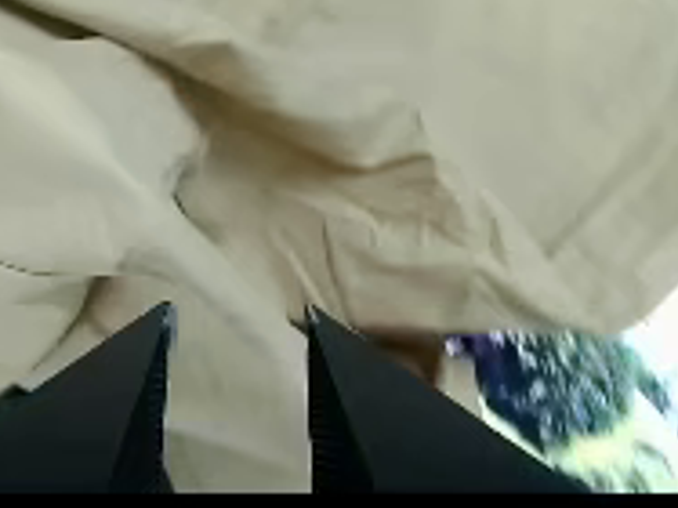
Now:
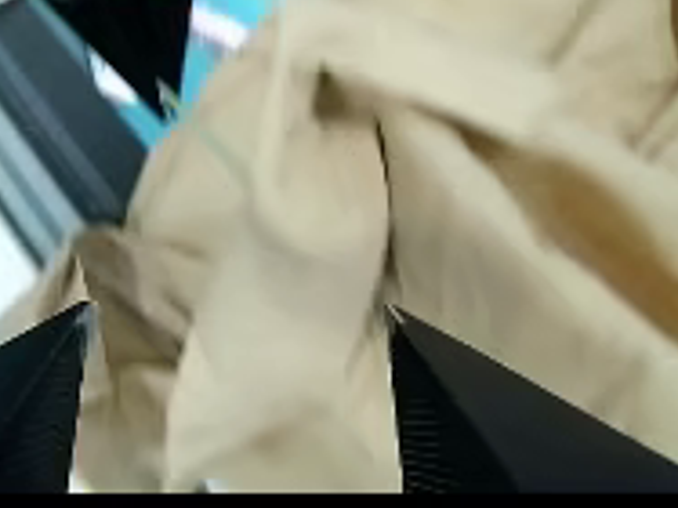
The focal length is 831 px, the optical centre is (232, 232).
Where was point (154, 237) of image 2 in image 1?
out of view
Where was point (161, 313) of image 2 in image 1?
out of view
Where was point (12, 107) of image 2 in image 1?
out of view
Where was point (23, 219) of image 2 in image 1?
out of view
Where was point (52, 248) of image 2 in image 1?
out of view
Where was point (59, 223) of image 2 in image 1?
out of view
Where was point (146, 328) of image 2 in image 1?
out of view
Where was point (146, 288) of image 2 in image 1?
out of view
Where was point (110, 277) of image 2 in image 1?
out of view
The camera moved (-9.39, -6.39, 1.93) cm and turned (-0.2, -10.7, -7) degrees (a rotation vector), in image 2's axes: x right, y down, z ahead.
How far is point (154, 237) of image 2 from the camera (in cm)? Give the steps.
In image 1: out of view, so can't triangulate
Depth by eye ≈ 47.8 cm
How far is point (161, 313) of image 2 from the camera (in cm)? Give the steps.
In image 1: out of view, so can't triangulate
Depth by eye ≈ 46.4 cm
